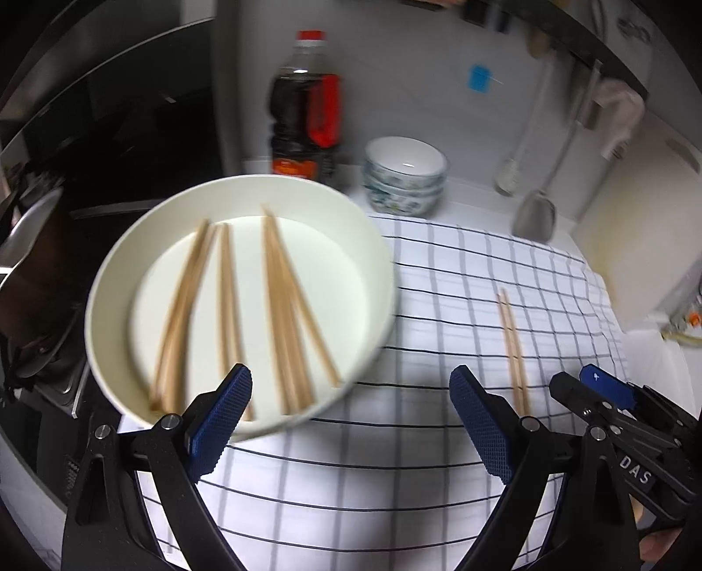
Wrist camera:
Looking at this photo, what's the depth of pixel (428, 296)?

31.3 cm

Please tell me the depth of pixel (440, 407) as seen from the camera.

23.3 cm

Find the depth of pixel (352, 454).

19.9 cm

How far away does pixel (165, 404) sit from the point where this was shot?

17.6 cm

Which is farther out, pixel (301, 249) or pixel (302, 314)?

pixel (301, 249)

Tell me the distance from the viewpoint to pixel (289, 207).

31.7 cm

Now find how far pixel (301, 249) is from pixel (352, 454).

22.1 cm

